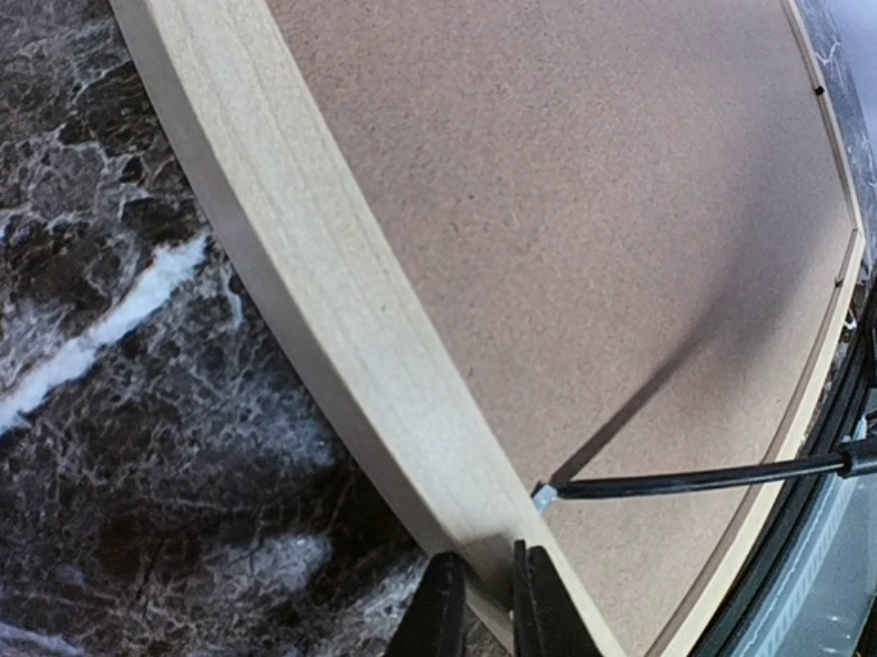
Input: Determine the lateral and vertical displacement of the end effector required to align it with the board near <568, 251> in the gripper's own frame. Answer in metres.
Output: 0.018 metres to the right; 0.047 metres up
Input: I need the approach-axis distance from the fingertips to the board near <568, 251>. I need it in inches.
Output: 2.0 inches
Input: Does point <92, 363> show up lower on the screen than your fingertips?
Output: no
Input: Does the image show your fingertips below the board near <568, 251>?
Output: yes
